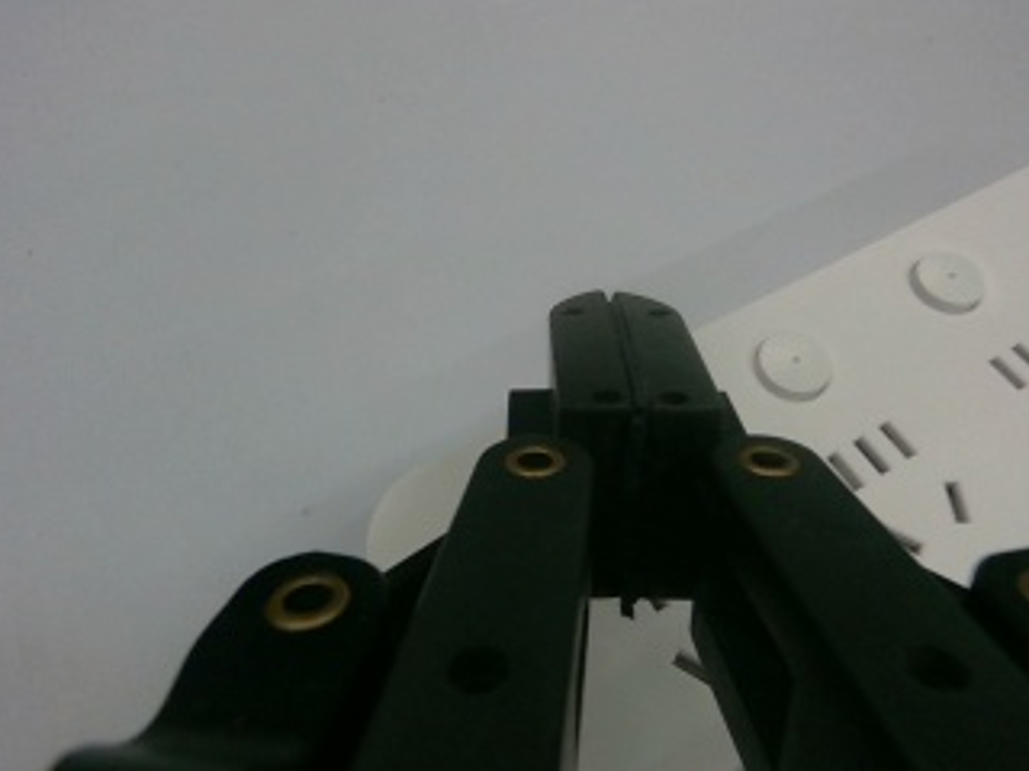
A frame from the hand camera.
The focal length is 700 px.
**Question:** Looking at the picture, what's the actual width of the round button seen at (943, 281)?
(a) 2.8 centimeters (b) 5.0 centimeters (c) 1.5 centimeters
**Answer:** (c) 1.5 centimeters

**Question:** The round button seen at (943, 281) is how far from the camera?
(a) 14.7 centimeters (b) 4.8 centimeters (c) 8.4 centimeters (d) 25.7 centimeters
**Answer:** (a) 14.7 centimeters

